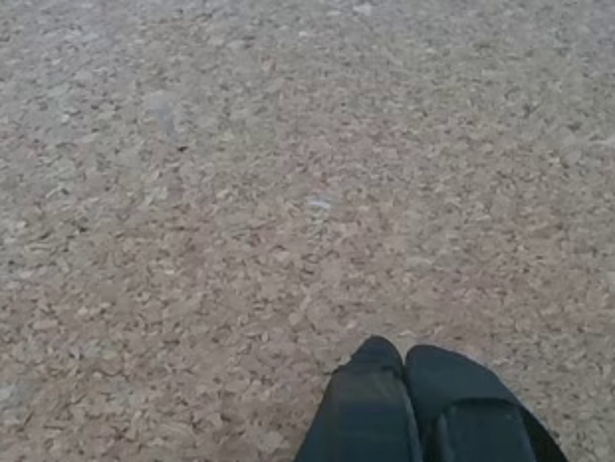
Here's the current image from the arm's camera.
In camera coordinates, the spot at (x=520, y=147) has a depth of 14.3cm.
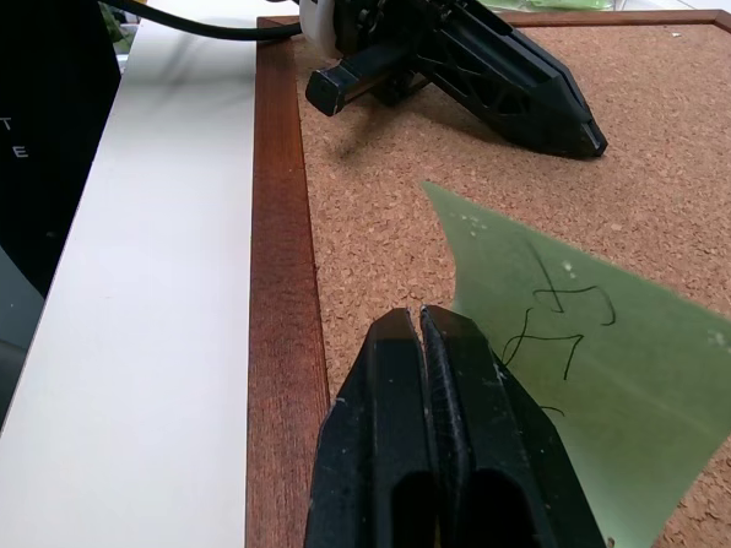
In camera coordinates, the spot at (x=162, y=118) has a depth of 20.6cm.
